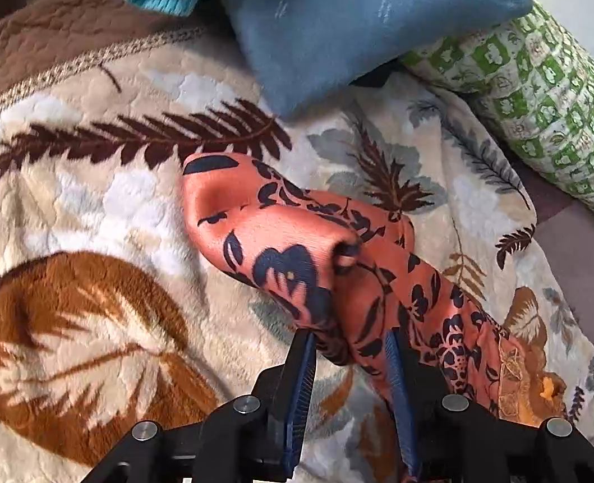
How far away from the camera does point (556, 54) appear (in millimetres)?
359

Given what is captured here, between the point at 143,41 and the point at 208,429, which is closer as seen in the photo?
the point at 208,429

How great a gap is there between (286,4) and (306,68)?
6.0cm

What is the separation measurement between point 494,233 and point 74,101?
499 millimetres

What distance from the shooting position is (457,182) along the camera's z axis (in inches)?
16.64

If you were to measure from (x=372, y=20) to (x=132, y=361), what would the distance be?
0.316 metres

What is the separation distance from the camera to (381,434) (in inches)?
8.87

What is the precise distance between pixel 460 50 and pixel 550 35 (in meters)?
0.204

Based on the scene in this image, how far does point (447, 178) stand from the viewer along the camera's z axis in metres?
0.412

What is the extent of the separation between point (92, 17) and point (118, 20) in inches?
0.94

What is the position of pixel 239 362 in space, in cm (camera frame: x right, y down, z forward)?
(-3.5, 7.0, 19.7)

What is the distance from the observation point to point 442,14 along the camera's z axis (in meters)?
0.273

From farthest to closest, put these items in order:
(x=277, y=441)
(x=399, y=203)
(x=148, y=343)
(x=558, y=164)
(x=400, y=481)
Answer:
(x=558, y=164), (x=399, y=203), (x=400, y=481), (x=148, y=343), (x=277, y=441)

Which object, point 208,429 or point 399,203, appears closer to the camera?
point 208,429

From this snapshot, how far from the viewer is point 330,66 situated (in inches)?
10.90

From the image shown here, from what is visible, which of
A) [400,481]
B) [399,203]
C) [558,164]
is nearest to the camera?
[400,481]

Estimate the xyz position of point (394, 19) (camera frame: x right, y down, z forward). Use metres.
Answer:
(0.081, -0.204, 0.267)

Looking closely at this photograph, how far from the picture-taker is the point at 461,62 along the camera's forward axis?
34.2cm

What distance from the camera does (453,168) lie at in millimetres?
425

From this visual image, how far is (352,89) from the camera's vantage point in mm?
350

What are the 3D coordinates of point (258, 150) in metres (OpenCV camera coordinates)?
(-0.030, -0.070, 0.264)

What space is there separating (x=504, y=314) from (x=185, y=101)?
44.0cm
